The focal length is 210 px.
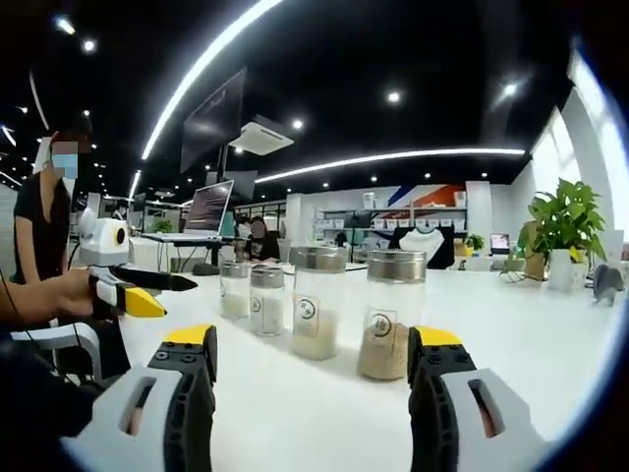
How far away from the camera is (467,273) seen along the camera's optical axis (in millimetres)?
783

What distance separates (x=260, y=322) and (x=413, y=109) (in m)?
3.409

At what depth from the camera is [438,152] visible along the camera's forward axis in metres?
3.029

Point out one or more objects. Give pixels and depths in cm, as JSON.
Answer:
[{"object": "brown seasoning bottle", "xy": [391, 315], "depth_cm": 15.1}]

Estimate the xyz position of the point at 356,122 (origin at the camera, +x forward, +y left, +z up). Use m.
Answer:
(3.055, -0.734, 1.904)

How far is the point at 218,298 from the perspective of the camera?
1.249 ft

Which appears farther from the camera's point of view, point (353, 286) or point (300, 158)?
point (300, 158)

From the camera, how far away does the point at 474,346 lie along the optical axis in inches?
6.87

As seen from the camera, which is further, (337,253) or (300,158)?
(300,158)

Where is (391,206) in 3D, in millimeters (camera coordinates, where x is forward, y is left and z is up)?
(5080, -2052, 756)

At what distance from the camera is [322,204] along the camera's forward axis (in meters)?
5.932

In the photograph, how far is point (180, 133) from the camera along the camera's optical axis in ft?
10.062

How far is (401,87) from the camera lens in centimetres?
202.1

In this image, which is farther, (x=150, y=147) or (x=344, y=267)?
(x=150, y=147)

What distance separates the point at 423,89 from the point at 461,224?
10.371 ft

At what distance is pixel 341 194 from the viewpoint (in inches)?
229.49

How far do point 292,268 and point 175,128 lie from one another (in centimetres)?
383.8

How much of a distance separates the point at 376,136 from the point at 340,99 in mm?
1229
